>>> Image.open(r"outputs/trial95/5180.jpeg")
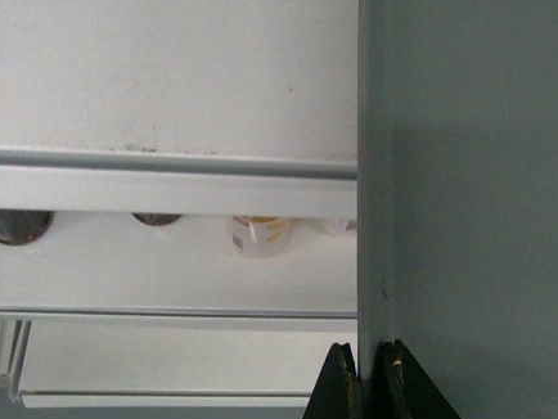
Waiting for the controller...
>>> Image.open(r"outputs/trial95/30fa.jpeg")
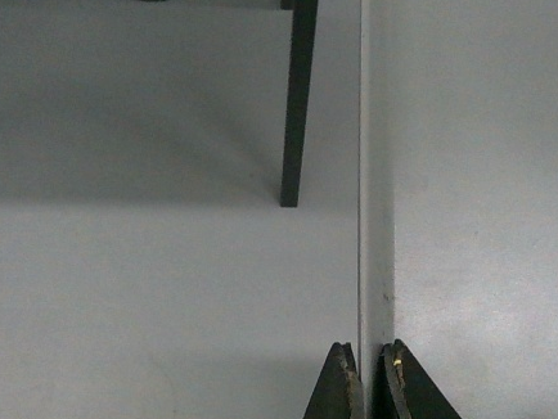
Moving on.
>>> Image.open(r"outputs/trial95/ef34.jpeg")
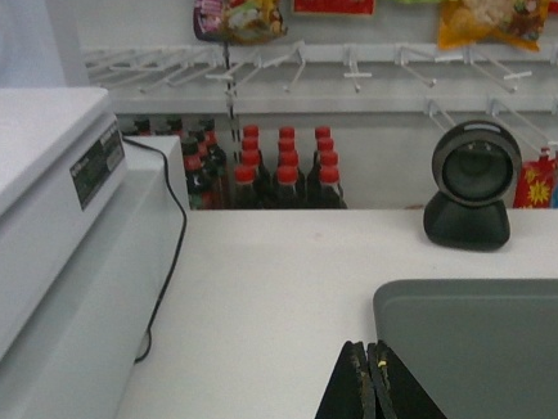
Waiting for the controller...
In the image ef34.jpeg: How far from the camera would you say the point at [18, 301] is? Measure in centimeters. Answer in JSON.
{"result_cm": 28.0}
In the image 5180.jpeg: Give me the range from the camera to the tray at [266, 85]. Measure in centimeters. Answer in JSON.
{"result_cm": 27.7}
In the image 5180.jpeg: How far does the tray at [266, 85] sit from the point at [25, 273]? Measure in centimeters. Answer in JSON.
{"result_cm": 37.6}
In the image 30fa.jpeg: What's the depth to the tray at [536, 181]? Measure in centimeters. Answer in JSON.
{"result_cm": 11.9}
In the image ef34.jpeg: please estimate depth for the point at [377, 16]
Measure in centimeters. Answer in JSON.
{"result_cm": 96.6}
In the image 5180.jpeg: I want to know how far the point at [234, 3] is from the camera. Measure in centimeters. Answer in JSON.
{"result_cm": 30.4}
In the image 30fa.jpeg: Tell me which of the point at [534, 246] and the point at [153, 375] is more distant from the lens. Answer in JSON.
{"result": "point at [153, 375]"}
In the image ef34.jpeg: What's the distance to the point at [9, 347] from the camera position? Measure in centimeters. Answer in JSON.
{"result_cm": 29.1}
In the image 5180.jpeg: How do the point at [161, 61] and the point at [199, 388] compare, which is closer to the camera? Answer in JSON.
{"result": "point at [161, 61]"}
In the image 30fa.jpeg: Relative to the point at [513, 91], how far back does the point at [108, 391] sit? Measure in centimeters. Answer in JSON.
{"result_cm": 78.5}
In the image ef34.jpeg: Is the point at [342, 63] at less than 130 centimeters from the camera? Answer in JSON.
{"result": true}
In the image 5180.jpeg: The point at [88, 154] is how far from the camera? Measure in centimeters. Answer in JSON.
{"result_cm": 25.5}
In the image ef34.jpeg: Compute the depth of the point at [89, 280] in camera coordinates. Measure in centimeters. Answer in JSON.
{"result_cm": 35.2}
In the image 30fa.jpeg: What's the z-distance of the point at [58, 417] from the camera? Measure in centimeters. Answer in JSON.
{"result_cm": 89.4}
